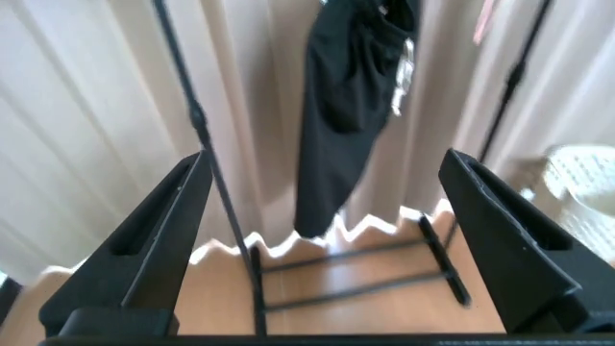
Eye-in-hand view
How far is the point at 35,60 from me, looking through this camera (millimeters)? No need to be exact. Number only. 770
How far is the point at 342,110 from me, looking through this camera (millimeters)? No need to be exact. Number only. 590
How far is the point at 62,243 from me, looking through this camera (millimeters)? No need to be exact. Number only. 1292
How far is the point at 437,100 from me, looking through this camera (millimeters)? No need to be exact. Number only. 1045
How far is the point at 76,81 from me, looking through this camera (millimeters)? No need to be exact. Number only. 807
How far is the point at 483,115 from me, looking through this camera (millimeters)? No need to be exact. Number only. 1135
